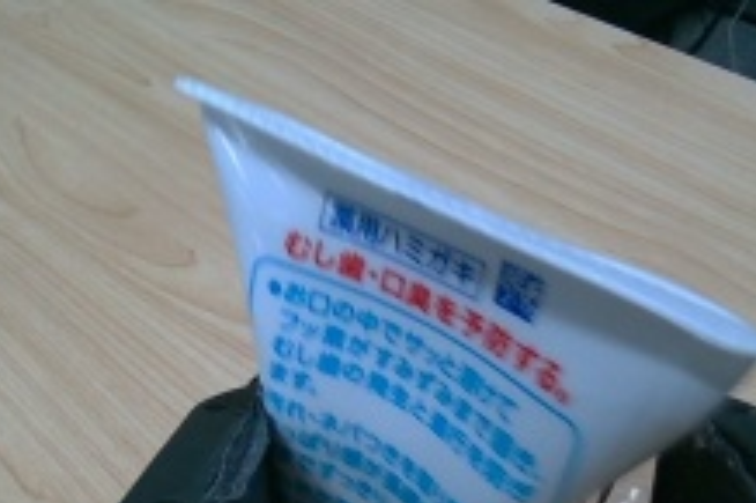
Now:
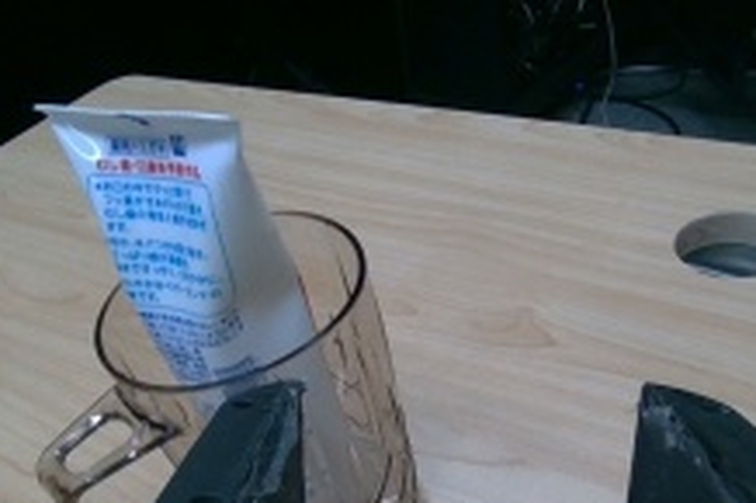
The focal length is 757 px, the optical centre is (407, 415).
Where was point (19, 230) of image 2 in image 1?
[59, 82]
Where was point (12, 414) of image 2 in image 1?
[17, 381]
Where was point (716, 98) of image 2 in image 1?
out of view
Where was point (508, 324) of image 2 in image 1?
hidden
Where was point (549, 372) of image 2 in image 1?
out of view
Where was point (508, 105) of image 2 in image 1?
[629, 1]
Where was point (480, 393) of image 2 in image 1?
out of view
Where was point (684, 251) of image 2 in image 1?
out of view
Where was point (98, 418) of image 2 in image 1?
out of view
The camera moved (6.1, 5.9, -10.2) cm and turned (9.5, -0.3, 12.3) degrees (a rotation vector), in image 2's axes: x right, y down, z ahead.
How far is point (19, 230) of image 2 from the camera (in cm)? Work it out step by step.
Same point in image 1: (59, 82)
Lens distortion: small
Corrected for the turn = (59, 82) rotated by (-9.5, 0.3, -12.3) degrees = (34, 298)
Disparity in y = 298 - 230 = 68 px
Pixels from centre = 298 - 415 = -117 px
Depth = (focal length * move down - pixels from centre * move ahead) / disparity = (757 * 5.9 - (-117) * (-10.2)) / 68 = (4466.3 - 1193.4) / 68 = 3272.9 / 68 = 48.1 cm
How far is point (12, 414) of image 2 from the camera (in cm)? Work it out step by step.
Same point in image 1: (17, 381)
Lens distortion: small
Corrected for the turn = (17, 381) rotated by (-9.5, 0.3, -12.3) degrees = (31, 591)
Disparity in y = 591 - 414 = 177 px
Pixels from centre = 591 - 415 = 176 px
Depth = (focal length * move down - pixels from centre * move ahead) / disparity = (757 * 5.9 - 176 * (-10.2)) / 177 = (4466.3 - (-1795.2)) / 177 = 6261.5 / 177 = 35.4 cm
